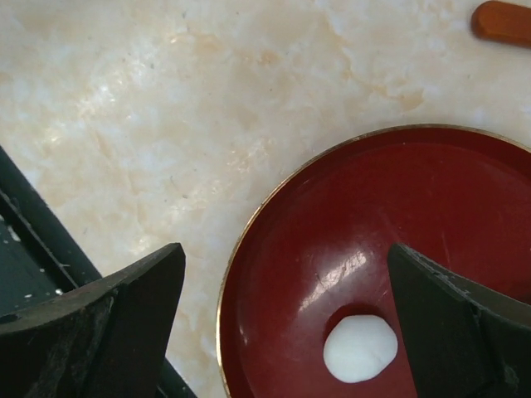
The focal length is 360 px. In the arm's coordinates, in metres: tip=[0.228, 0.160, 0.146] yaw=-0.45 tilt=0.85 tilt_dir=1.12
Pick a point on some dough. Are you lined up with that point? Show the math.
Dough: at (360, 351)
Where the gripper would land if it went straight down: (288, 225)
Gap right in the image ≈ 0.052 m
Gap up in the image ≈ -0.092 m
Image right, in the arm's axes = (cos(yaw), sin(yaw)) = (cos(-0.45), sin(-0.45)) = (0.900, -0.435)
Image up, in the arm's axes = (-sin(yaw), cos(yaw)) = (0.435, 0.900)
Move = gap right · image right + gap up · image up = 0.052 · (0.900, -0.435) + (-0.092) · (0.435, 0.900) = (0.007, -0.105) m
New position = tip + move = (0.228, 0.160) + (0.007, -0.105) = (0.235, 0.055) m
Length of the move = √(0.007² + (-0.105)²) = 0.105 m
Lined up (within 0.02 m)? 0.105 ≥ 0.02, so no
